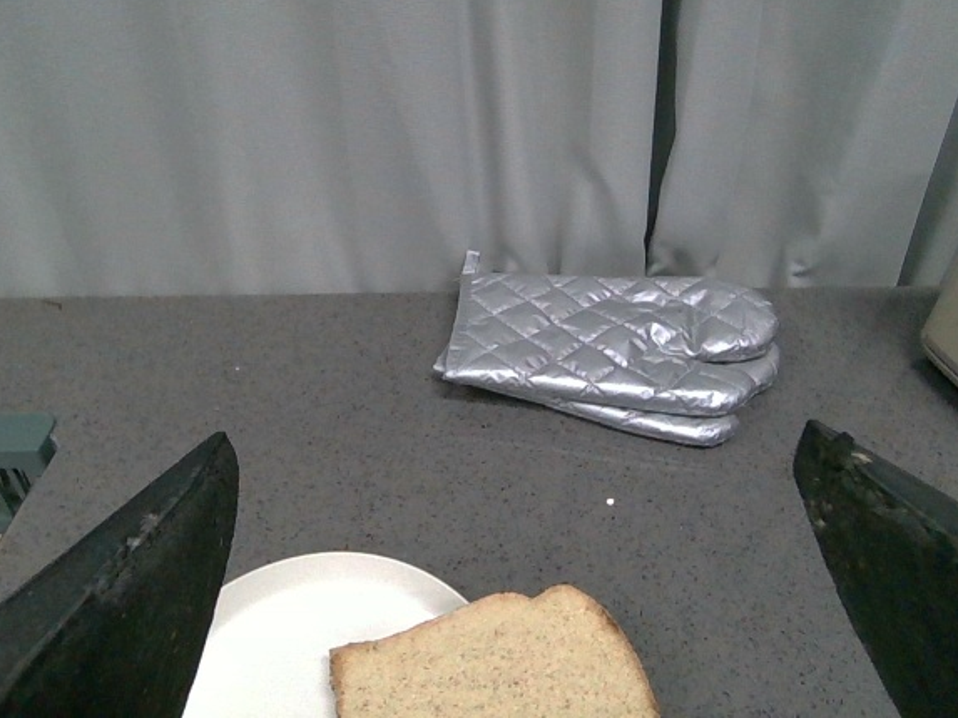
Only counting the approach direction, the bread seen at (497, 661) is forward of the fingertip plane by 103mm.
